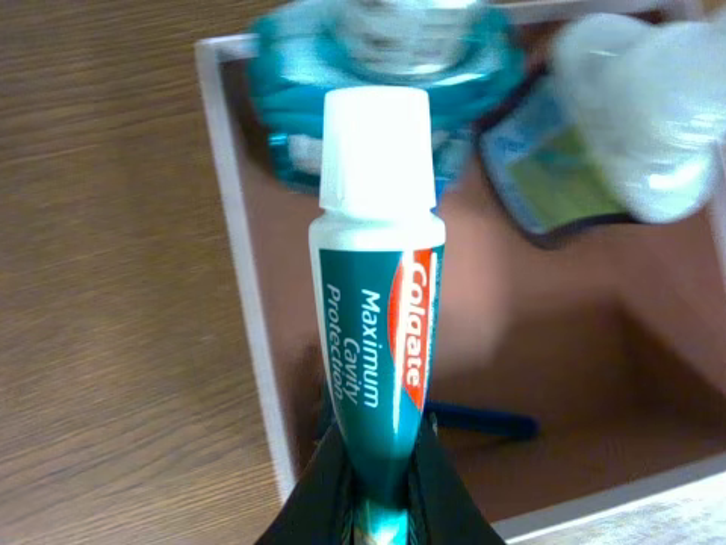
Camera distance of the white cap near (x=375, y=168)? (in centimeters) 7.1 cm.
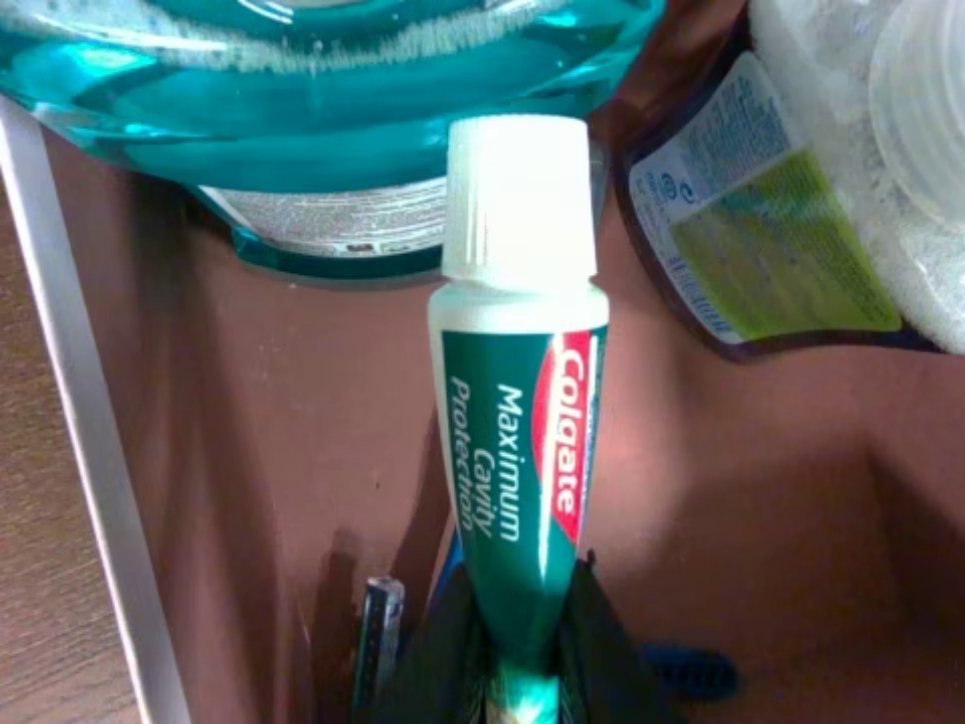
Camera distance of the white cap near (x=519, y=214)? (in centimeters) 6.9 cm.
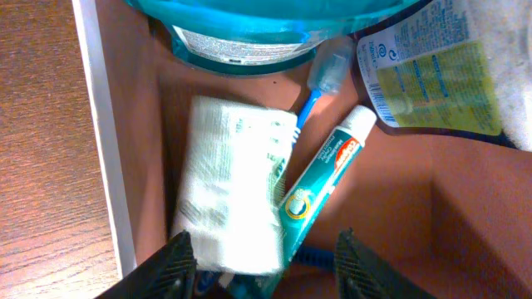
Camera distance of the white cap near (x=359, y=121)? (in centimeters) 17.0 cm.
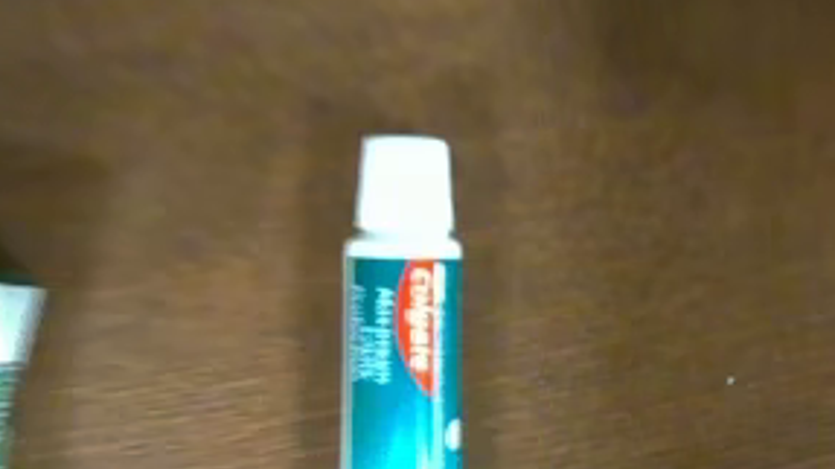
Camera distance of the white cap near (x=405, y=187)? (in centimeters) 17.8 cm.
